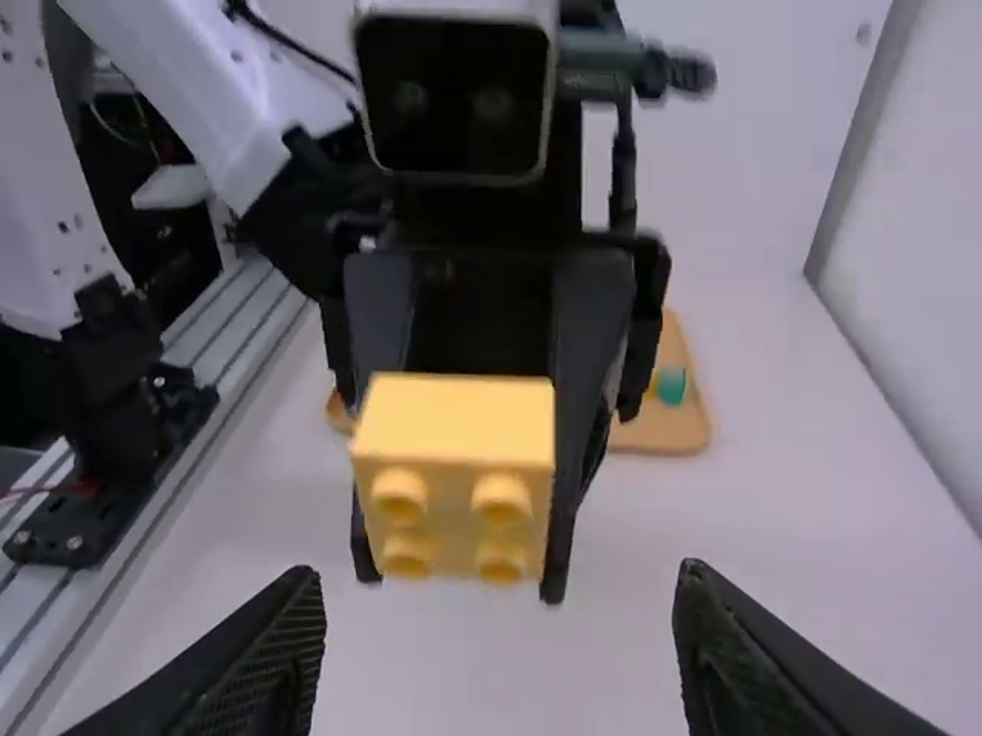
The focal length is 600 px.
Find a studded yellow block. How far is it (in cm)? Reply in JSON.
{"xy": [451, 451], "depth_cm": 9.2}
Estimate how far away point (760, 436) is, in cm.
58.6
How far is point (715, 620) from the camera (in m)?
0.076
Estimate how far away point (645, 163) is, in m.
0.775
